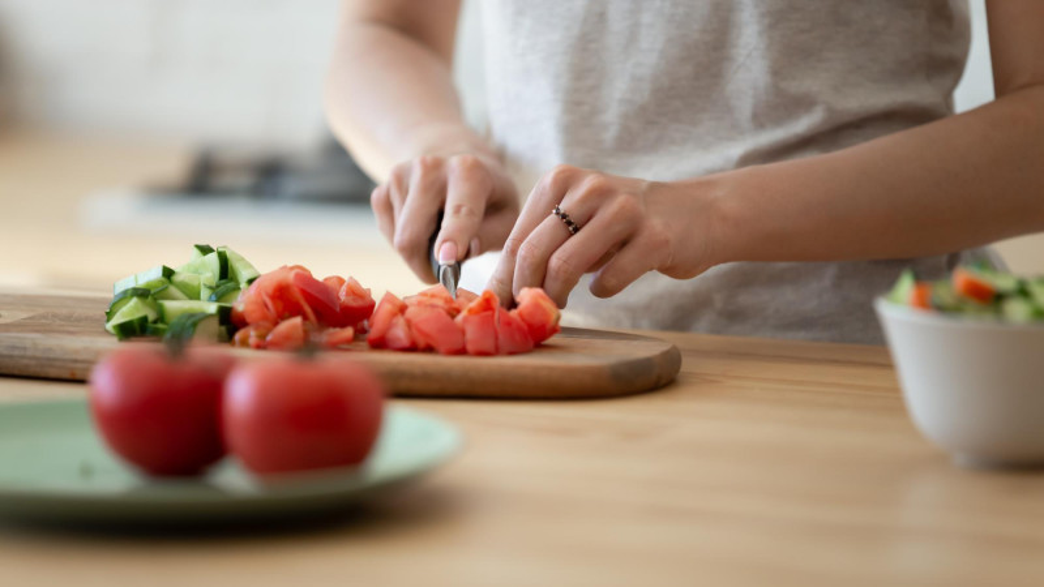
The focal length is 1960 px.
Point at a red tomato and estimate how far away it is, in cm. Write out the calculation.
Pixel: (302, 414)
Edges: (223, 419), (383, 410)
Span in pixels = sqrt((383 - 223)^2 + (419 - 410)^2) = 160 px
Actual span: about 6.3 cm
Depth = focal length * actual span / span in pixels = 1960 * 6.3 / 160 = 77.2 cm
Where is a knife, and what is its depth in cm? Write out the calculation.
Pixel: (443, 269)
Edges: (439, 210), (454, 298)
Span in pixels = sqrt((454 - 439)^2 + (298 - 210)^2) = 89 px
Actual span: about 5.6 cm
Depth = focal length * actual span / span in pixels = 1960 * 5.6 / 89 = 123.3 cm
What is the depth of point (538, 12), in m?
1.429
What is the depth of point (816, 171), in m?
1.201
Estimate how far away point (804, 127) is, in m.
1.342
